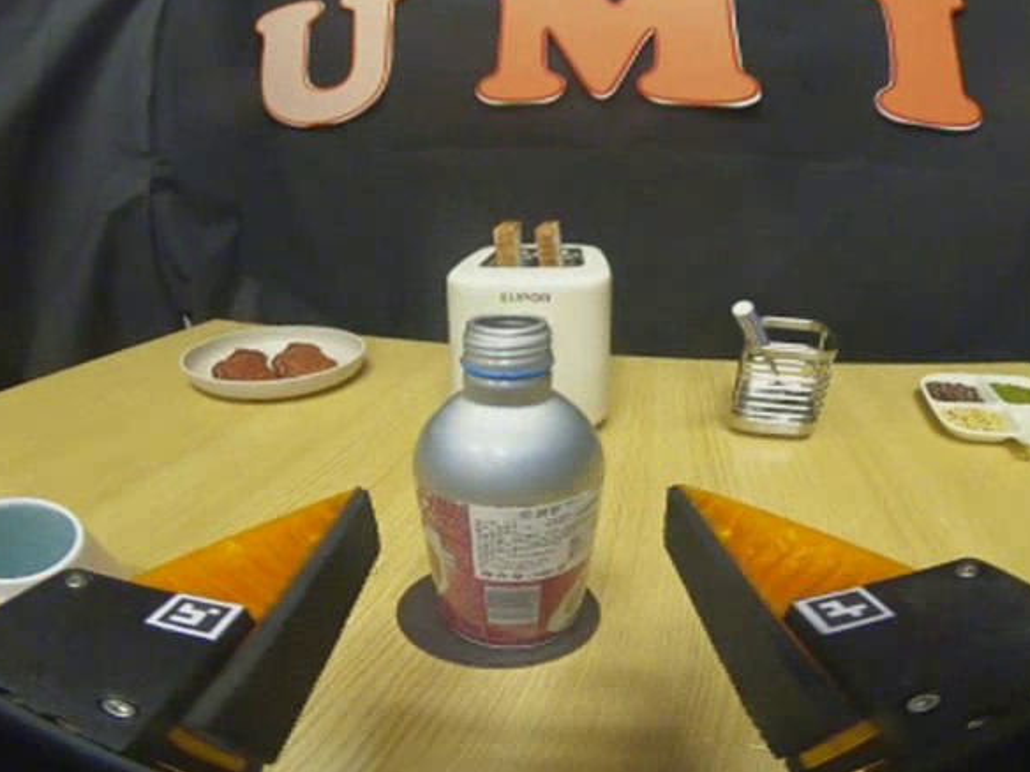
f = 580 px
If the frame were rotated by one half-turn, where would the bottle located at 508,460 sit relative to the white cup, right or left?
a) left
b) right
Answer:
a
Which side of the white cup is the bottle located at 508,460 on, right or left?
a) right
b) left
Answer:
a
